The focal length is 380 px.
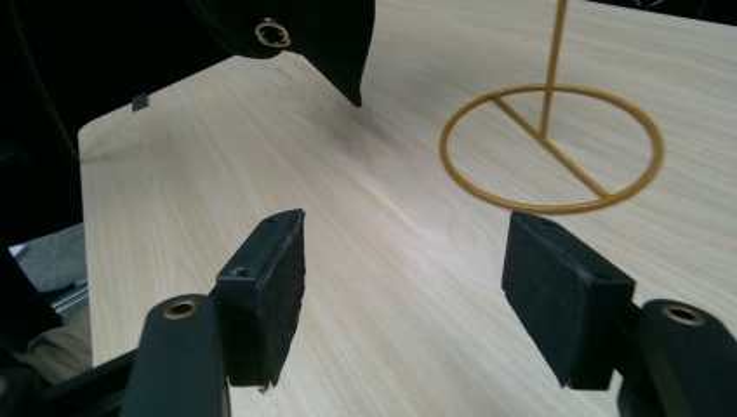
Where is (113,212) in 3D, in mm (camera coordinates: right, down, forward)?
(-242, 4, 357)

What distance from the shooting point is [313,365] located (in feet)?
0.708

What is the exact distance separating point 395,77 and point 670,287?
12.64 inches

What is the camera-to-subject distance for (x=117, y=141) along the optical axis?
1.496 feet

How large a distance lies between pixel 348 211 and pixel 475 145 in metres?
0.120

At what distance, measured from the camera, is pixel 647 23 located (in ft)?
1.284

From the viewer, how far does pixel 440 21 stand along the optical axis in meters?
0.501

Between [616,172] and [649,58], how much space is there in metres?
0.168

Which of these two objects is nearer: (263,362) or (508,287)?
(263,362)

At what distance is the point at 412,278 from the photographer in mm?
241

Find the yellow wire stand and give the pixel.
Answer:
(551,148)

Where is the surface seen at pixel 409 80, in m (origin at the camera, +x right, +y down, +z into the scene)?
(0.045, -0.139, 0.412)

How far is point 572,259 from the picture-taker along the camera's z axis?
7.5 centimetres

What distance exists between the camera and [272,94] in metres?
0.458

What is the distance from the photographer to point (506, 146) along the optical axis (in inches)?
12.08

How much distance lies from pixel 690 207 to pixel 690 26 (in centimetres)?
25.3

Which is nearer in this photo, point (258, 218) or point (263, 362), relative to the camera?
point (263, 362)

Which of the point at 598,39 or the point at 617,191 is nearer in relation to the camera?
the point at 617,191
